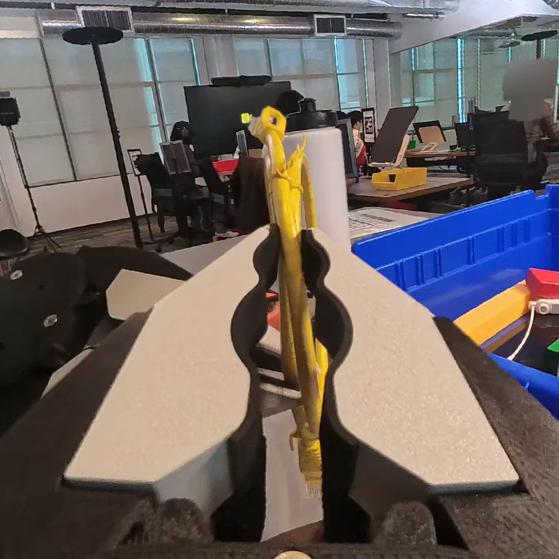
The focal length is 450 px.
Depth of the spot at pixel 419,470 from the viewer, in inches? 2.6 inches
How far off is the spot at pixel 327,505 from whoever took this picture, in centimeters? 20.3 centimeters
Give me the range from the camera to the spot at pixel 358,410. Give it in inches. 2.9 inches
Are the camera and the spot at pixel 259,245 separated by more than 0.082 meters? yep
